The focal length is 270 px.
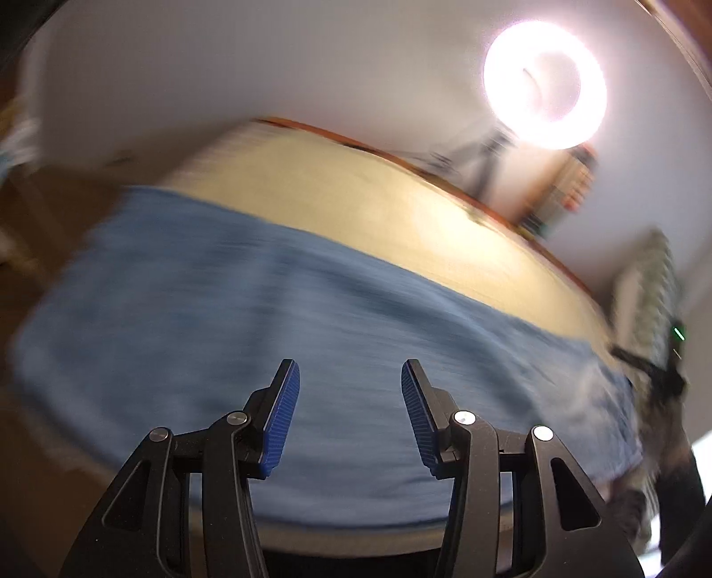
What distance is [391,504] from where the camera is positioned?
16.2 cm

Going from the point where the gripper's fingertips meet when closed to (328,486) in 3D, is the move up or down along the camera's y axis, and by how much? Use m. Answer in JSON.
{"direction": "down", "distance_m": 0.095}

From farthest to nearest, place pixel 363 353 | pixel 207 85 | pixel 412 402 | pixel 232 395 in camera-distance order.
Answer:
pixel 207 85 > pixel 363 353 > pixel 232 395 > pixel 412 402

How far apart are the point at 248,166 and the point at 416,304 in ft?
0.912

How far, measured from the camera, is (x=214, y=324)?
200 mm

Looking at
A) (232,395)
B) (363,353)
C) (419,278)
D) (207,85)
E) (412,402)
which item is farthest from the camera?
(207,85)

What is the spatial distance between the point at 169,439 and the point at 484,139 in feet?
2.125

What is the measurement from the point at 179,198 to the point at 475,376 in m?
0.362

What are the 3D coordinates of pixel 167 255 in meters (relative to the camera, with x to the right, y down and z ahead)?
(-0.173, -0.038, 0.217)

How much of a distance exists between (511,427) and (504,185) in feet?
1.763

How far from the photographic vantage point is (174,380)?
0.164m

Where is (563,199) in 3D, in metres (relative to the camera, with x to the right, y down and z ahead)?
(0.531, -0.244, 0.527)

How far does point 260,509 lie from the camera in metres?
0.132

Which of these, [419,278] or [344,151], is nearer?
[419,278]

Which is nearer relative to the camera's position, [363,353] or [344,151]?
[363,353]

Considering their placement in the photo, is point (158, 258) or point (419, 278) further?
point (419, 278)

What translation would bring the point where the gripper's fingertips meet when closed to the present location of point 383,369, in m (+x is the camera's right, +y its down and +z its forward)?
(0.026, 0.028, 0.100)

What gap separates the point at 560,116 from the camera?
371 millimetres

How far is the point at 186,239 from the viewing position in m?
0.229

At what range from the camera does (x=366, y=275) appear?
27.6 cm

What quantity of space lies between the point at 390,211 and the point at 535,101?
41.2 centimetres

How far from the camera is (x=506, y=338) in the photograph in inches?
12.00

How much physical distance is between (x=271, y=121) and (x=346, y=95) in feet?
0.545

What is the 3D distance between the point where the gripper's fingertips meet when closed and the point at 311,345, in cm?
9.2

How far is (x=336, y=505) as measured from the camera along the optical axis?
5.93 inches

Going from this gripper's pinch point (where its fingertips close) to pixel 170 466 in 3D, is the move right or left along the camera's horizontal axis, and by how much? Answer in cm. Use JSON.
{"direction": "left", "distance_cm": 5.0}

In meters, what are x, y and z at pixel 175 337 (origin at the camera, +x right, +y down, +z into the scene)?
(-0.138, 0.032, 0.183)
